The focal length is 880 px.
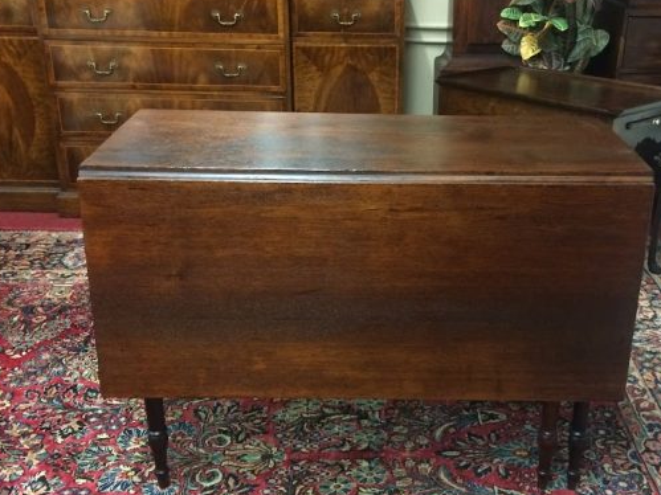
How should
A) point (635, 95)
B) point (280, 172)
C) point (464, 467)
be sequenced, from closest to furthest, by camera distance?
point (280, 172)
point (464, 467)
point (635, 95)

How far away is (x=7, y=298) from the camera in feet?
9.58

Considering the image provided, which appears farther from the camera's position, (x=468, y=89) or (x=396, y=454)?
(x=468, y=89)

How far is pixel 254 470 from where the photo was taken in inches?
80.3

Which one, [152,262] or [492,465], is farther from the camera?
[492,465]

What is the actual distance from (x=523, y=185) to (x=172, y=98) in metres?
2.07

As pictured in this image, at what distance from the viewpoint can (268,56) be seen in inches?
133

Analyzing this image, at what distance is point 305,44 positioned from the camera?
3359 mm

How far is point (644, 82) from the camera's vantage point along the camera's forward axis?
10.6ft

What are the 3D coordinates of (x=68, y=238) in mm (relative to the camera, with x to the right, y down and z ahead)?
(-1000, -31, 3417)

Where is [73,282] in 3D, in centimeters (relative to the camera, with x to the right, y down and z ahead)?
(-87, 12, 303)

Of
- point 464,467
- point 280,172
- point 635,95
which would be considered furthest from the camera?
point 635,95

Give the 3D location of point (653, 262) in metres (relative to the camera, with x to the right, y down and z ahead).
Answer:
(1.13, 0.05, 3.01)

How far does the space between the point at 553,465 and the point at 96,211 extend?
1.17 m

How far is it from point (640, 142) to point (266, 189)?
59.3 inches

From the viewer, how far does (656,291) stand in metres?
2.87

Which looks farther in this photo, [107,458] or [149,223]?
[107,458]

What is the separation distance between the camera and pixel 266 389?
1789 mm

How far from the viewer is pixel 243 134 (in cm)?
195

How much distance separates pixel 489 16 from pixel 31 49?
177cm

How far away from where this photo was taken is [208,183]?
1.68m

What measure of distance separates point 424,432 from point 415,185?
2.54 ft

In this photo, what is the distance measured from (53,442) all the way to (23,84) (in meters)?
1.84
